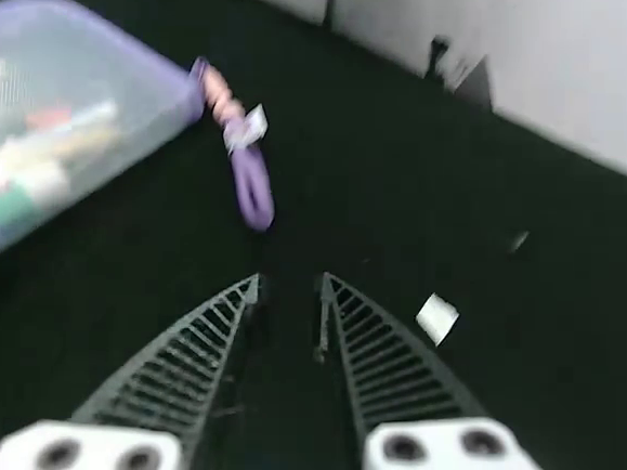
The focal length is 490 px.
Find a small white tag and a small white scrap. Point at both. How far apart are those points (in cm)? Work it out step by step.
Small white tag: pixel (243, 133), depth ≈ 31.1 cm
Small white scrap: pixel (438, 315), depth ≈ 29.9 cm
Offset across the image ≈ 16.4 cm
Depth offset = 31.1 - 29.9 = 1.2 cm
Straight-line distance = sqrt(offset across the image^2 + depth offset^2) = sqrt(16.4^2 + 1.2^2) = 16.4 cm
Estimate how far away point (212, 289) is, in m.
0.26
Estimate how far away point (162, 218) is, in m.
0.27
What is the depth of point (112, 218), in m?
0.26
